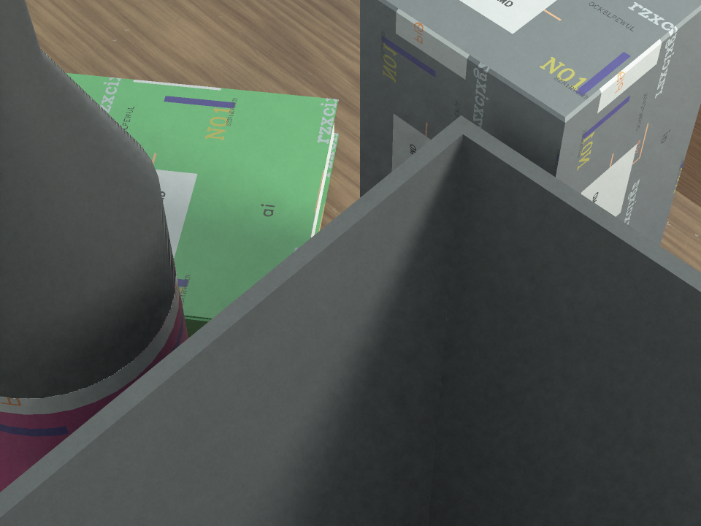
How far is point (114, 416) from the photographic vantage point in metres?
0.283

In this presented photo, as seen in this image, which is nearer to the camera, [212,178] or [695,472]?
[695,472]

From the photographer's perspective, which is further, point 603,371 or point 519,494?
point 519,494

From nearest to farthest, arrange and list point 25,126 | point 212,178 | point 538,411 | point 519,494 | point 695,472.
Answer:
point 25,126, point 695,472, point 538,411, point 519,494, point 212,178

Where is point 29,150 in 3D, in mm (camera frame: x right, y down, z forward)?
(-77, -27, 320)

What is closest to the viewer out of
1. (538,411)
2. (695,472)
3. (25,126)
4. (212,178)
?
(25,126)

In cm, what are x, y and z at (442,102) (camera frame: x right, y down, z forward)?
(2.5, -4.3, 35.8)

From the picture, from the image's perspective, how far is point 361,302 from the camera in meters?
0.342

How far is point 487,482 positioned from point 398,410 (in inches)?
2.12

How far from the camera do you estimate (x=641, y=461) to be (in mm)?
365

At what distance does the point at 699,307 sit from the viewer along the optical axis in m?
0.305

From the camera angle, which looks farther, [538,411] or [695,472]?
[538,411]

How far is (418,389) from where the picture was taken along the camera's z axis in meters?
0.411

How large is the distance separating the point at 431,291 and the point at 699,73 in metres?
0.097

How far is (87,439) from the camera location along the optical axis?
0.280m

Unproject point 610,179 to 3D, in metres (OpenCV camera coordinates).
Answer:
(0.072, -0.023, 0.373)

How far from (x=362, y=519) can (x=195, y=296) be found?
0.142 meters

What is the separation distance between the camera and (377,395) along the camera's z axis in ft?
1.272

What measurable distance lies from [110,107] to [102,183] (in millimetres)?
278

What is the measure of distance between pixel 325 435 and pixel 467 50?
114 mm

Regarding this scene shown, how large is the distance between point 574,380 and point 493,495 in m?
0.094

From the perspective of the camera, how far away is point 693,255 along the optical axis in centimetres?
58.5

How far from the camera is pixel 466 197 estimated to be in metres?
0.347
